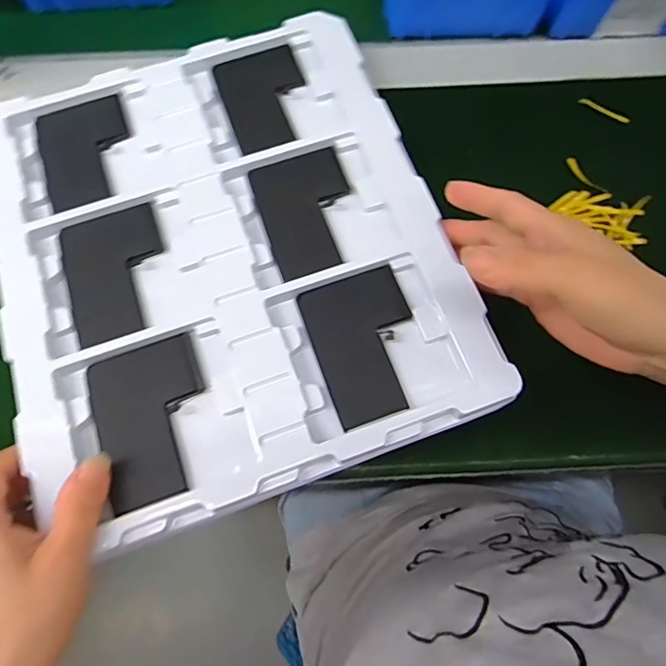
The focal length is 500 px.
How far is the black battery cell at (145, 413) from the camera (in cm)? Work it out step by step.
Opposite edges: (137, 349), (167, 498)
Actual span ≈ 8.9 cm
Apparent span = √((167 - 137)² + (498 - 349)²) = 152 px
Depth = focal length · actual span / apparent span = 500 · 8.9 / 152 = 29.3 cm
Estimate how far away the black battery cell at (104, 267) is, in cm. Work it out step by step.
Opposite edges: (99, 217), (132, 332)
Actual span ≈ 7.9 cm
Apparent span = √((132 - 99)² + (332 - 217)²) = 120 px
Depth = focal length · actual span / apparent span = 500 · 7.9 / 120 = 32.9 cm
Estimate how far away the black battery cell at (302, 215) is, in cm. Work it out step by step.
Opposite edges: (290, 158), (327, 269)
Actual span ≈ 7.9 cm
Apparent span = √((327 - 290)² + (269 - 158)²) = 117 px
Depth = focal length · actual span / apparent span = 500 · 7.9 / 117 = 33.8 cm
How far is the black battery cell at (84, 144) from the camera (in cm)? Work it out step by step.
Opposite edges: (72, 106), (99, 200)
Actual span ≈ 7.1 cm
Apparent span = √((99 - 72)² + (200 - 106)²) = 98 px
Depth = focal length · actual span / apparent span = 500 · 7.1 / 98 = 36.2 cm
